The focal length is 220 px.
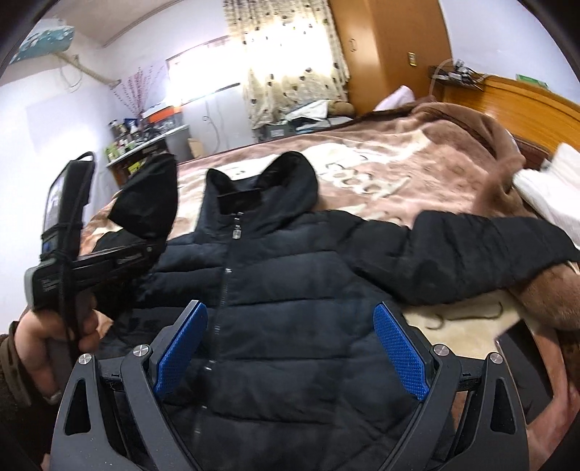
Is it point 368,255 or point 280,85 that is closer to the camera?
point 368,255

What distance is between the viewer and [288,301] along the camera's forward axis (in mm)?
287

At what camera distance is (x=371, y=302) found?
0.265 m

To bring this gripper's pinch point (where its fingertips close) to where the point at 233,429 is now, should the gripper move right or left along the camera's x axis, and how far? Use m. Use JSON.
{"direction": "left", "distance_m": 0.058}

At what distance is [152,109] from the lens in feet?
4.619

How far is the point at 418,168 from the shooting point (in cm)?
56.4

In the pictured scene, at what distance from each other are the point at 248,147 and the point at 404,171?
2.625 feet

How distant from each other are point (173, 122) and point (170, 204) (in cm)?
186.1

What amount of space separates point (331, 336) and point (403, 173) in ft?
1.751

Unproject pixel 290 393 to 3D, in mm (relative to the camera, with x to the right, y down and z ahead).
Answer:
(2, 154, 192)

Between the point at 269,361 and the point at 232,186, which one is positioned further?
the point at 232,186

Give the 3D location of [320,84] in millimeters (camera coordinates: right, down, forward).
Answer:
(271, -1338, 1513)

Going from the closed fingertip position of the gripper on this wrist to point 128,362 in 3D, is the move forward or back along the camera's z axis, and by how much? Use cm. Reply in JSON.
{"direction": "back", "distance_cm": 7.2}

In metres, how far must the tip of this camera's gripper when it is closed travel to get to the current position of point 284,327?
0.144

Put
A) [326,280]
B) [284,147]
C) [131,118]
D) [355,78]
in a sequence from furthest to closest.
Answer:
[131,118] > [355,78] > [284,147] > [326,280]

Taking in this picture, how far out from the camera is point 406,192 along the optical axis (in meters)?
0.486

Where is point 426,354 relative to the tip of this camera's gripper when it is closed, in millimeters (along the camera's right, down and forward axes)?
(51, 5, -64)

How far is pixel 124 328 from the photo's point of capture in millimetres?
286

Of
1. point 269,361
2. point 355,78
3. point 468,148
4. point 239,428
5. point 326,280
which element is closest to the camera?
point 239,428

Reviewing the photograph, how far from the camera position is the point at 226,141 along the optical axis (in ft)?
5.974

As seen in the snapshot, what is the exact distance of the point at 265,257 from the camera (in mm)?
361

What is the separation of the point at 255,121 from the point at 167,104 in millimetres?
810

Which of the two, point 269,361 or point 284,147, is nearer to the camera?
point 269,361

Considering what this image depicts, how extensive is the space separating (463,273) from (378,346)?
0.148 metres

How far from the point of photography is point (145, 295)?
0.327 meters

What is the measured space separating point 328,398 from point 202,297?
23.2 cm

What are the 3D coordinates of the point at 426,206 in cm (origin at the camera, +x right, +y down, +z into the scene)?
(30.4, -8.3, 41.8)
